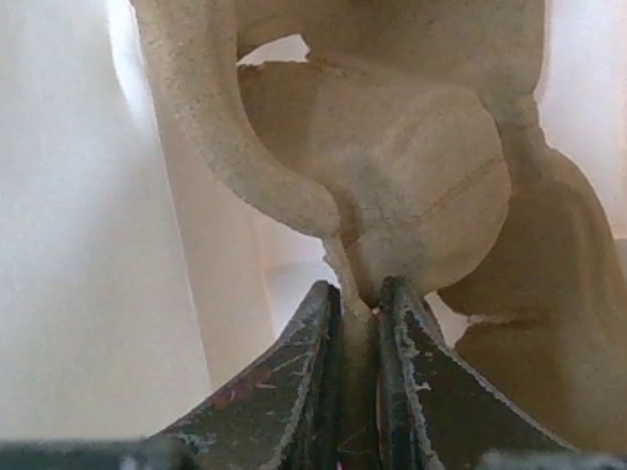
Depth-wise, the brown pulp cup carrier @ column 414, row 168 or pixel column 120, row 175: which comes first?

The brown pulp cup carrier @ column 414, row 168.

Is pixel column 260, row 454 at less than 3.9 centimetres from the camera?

No.

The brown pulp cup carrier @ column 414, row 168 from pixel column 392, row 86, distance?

Roughly 2.1 centimetres.

